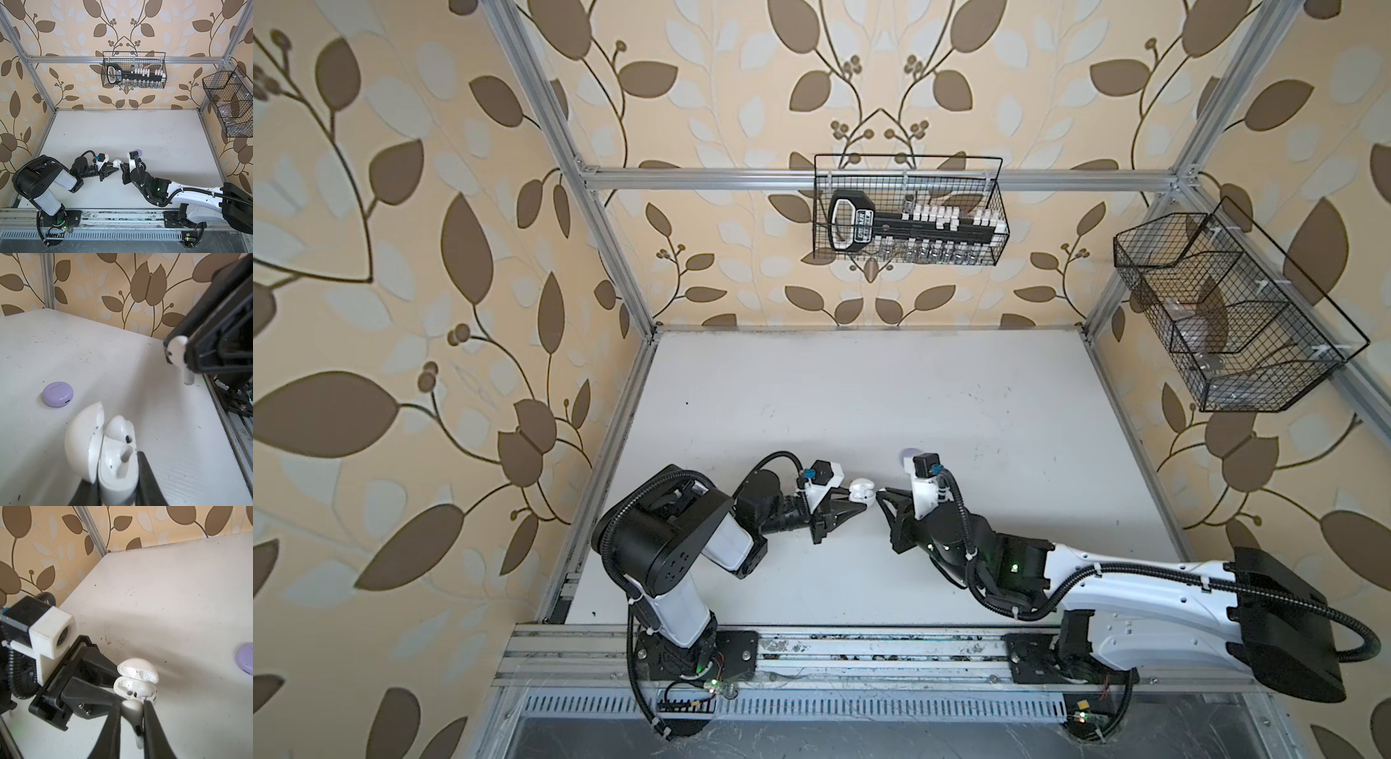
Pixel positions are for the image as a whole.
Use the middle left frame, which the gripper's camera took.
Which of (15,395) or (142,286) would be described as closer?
(15,395)

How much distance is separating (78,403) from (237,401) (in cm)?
35.6

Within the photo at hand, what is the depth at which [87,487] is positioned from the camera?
6.5 centimetres

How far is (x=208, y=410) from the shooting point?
31.3cm

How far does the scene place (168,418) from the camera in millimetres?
268

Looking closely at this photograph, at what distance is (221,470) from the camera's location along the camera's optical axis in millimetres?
211

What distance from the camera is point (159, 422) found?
0.835 ft

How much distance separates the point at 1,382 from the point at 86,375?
0.517ft

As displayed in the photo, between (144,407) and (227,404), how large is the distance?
0.627 feet

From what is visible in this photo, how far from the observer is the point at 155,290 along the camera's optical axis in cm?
60.0

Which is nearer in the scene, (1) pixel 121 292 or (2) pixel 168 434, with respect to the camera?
(2) pixel 168 434

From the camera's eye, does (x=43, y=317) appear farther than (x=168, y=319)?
No

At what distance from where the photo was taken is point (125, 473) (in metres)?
0.067

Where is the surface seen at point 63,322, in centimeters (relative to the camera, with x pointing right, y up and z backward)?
(-25.4, 21.7, -55.5)

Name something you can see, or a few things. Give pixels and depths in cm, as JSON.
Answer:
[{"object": "open white charging case", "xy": [114, 473], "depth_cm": 6.6}]

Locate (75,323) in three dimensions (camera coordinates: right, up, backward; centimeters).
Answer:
(-21.2, 21.6, -57.0)

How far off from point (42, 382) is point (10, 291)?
478 mm

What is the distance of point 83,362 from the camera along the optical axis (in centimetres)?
35.6
